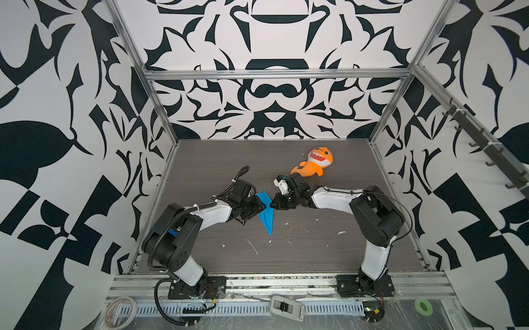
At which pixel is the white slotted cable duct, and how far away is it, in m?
(161, 310), 0.691 m
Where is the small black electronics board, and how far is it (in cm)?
(374, 311), 71.7 cm
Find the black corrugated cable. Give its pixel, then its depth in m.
(160, 310), 0.688 m
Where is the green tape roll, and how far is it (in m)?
(418, 301), 0.726 m
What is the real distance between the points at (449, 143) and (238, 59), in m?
0.90
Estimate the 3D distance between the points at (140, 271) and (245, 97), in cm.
88.4
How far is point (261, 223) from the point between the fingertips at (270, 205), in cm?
8.7
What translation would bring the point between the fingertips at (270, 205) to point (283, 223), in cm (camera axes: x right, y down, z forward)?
5.4, 7.5, -2.2
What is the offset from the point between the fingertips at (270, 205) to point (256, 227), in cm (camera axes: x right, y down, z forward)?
-6.2, 9.0, -2.9
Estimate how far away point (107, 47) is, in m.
0.78
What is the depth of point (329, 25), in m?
0.82
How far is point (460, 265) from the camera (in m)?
0.72
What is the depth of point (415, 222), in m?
0.94
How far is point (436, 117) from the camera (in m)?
0.83
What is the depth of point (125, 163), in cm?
85.2
